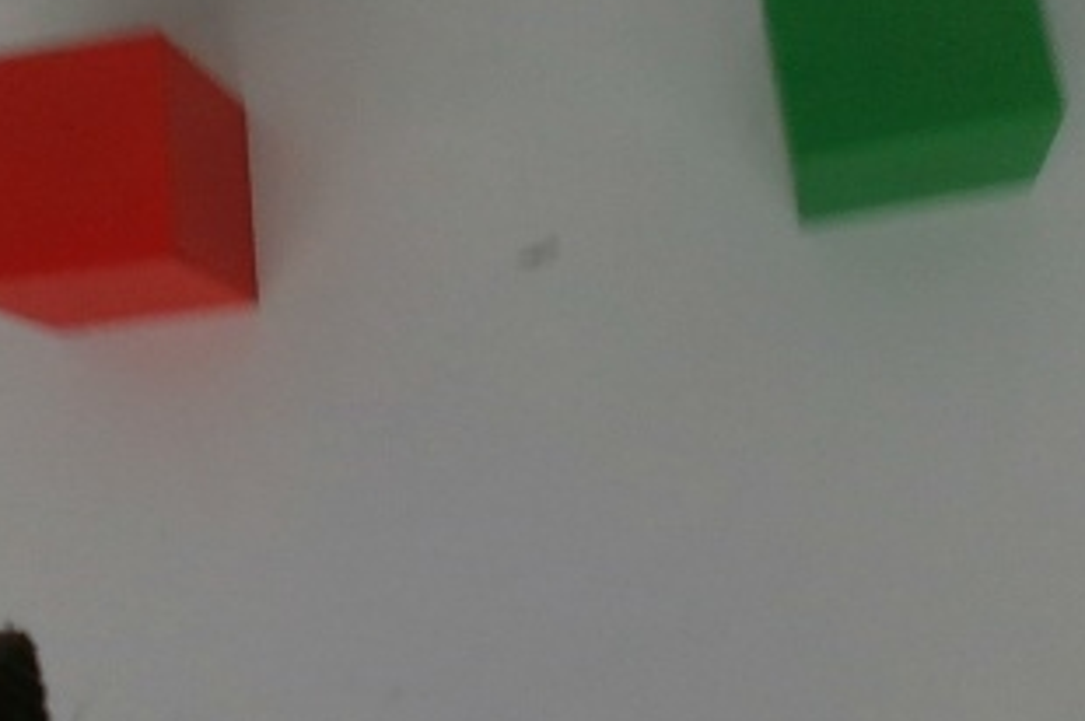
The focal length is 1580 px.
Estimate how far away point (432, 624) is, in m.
0.34
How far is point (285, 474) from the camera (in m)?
0.35
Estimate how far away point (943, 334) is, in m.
0.33
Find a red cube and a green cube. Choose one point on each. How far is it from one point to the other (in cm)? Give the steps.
Red cube: at (92, 131), depth ~ 30.9 cm
Green cube: at (915, 78), depth ~ 28.8 cm
Gap in the image plane ~ 15.5 cm
Depth gap = 30.9 - 28.8 = 2.1 cm
Straight-line distance = sqrt(gap in the image plane**2 + depth gap**2) = sqrt(15.5**2 + 2.1**2) = 15.6 cm
